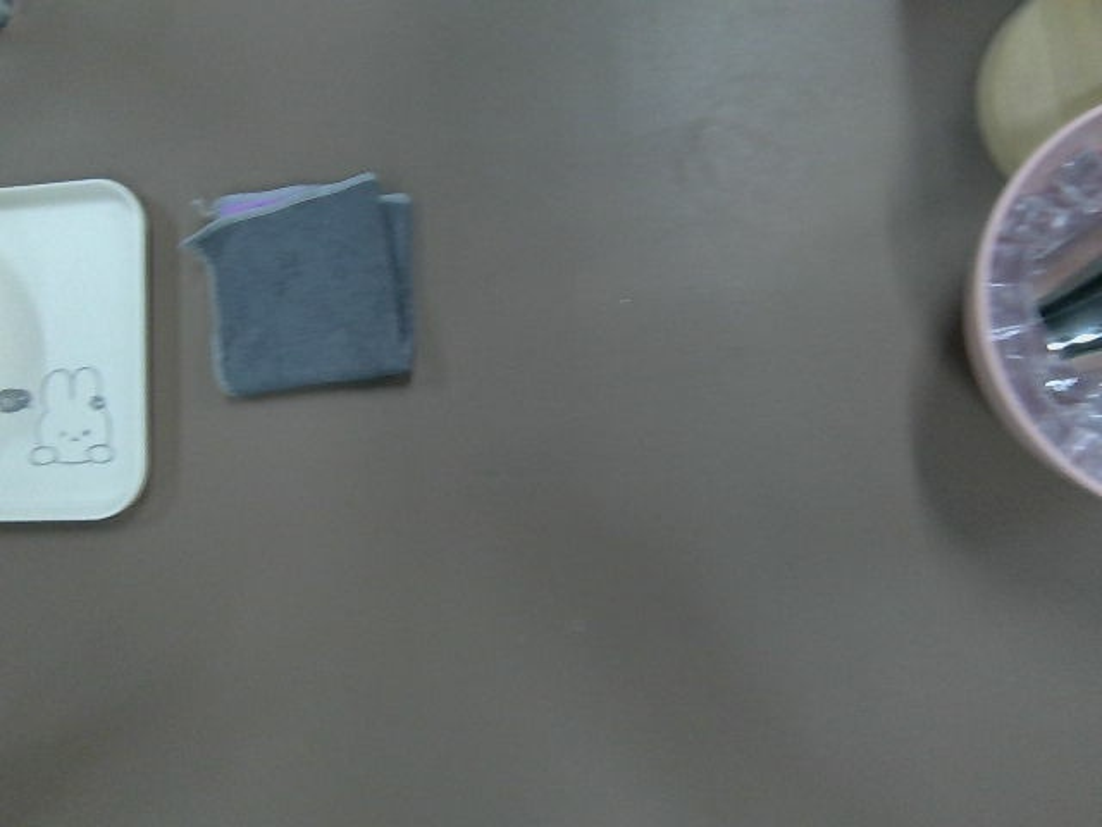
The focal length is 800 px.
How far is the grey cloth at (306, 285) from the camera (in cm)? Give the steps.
Actual size ≈ 13.1 cm
Endpoints: (291, 188), (323, 383)
Apparent size = √((323 - 291)² + (383 - 188)²) = 198 px
Depth = focal length × actual size / apparent size = 800 × 13.1 / 198 = 52.9 cm
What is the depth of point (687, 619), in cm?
45.9
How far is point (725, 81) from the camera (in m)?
0.479
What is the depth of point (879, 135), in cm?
46.2
